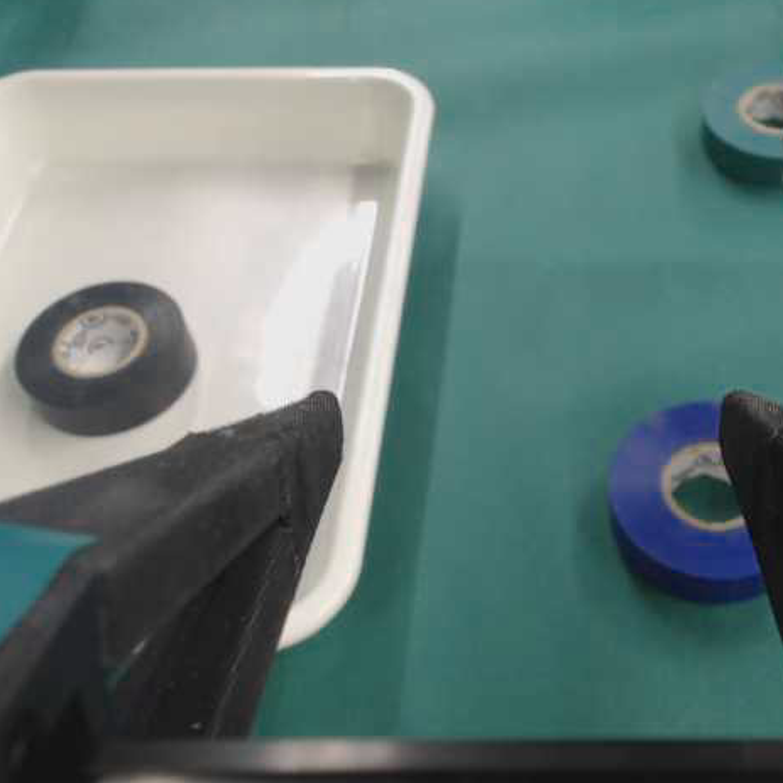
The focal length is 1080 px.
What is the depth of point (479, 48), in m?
0.588
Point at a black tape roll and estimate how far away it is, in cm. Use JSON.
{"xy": [105, 359], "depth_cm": 43.7}
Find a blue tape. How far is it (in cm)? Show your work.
Position in the image: (699, 562)
Endpoints: (653, 416), (699, 601)
Size in pixels = sqrt((699 - 653)^2 + (601 - 416)^2) = 191 px
True size ≈ 7.1 cm
Depth = focal length * true size / size in pixels = 1080 * 7.1 / 191 = 40.1 cm
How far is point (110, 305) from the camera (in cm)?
44.8
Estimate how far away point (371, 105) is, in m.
0.514
